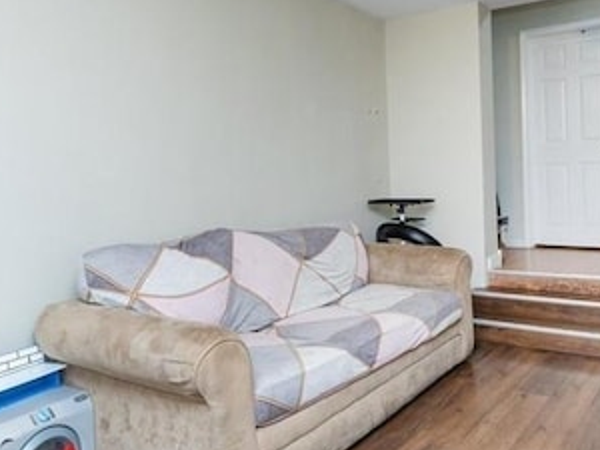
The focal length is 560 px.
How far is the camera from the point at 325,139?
12.9ft

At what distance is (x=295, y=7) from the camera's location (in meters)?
3.66

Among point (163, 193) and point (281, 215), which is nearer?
point (163, 193)

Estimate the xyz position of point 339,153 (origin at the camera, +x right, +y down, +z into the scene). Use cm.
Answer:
(30, -53, 406)

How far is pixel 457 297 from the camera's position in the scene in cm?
326

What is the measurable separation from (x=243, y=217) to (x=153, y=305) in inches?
41.8

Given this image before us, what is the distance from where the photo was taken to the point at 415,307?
117 inches

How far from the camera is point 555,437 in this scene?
243cm

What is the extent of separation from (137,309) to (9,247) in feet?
1.82

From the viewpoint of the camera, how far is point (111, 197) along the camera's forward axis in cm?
268

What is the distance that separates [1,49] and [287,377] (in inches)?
66.3

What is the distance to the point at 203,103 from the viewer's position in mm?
3078

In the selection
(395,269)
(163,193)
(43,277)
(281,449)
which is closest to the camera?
(281,449)

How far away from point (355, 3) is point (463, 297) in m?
2.28

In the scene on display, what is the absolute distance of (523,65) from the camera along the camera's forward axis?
16.6ft

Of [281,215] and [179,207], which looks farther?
[281,215]

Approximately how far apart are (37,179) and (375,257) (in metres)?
2.01

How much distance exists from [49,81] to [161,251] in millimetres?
854

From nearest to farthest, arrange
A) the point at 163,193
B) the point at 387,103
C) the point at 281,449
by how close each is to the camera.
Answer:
the point at 281,449
the point at 163,193
the point at 387,103

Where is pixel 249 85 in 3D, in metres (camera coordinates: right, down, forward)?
(-0.29, -0.84, 3.34)

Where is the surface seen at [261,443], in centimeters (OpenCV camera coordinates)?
(-12, 73, 199)

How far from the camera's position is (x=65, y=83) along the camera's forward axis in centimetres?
249

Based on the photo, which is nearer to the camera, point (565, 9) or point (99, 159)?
point (99, 159)
